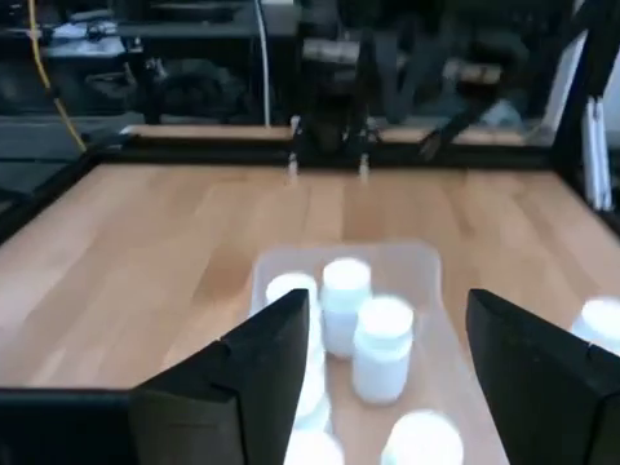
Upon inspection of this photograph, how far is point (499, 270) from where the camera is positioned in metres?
0.432

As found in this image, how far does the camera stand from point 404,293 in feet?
1.326

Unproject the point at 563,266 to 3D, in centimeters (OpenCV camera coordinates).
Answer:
(27.6, 3.7, 43.2)

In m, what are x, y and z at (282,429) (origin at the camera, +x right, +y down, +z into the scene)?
(-0.005, 0.039, 0.083)

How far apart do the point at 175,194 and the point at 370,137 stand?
314 mm

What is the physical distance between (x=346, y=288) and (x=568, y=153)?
19.68 inches

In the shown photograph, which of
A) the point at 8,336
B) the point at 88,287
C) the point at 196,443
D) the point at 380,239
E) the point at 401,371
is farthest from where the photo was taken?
the point at 380,239

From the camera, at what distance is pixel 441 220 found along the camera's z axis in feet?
1.700

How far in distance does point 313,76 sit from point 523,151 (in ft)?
1.418

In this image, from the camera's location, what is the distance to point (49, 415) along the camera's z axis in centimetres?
3.8

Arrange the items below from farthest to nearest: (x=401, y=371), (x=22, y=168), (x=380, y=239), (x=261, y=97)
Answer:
(x=22, y=168) → (x=261, y=97) → (x=380, y=239) → (x=401, y=371)

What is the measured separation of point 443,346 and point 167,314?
0.248 metres

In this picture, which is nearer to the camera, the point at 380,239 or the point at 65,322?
the point at 65,322

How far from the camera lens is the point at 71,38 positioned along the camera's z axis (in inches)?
77.26

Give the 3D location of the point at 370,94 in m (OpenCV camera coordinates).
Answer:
(0.052, -0.118, 0.357)

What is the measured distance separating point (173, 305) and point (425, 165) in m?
0.430

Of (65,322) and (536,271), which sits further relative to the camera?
(536,271)

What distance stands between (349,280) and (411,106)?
14.9cm

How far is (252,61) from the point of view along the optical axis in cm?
93.7

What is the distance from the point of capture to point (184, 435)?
47 millimetres

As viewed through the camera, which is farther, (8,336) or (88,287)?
(88,287)

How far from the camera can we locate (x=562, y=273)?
0.424m

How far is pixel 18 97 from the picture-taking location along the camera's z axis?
3.184 meters
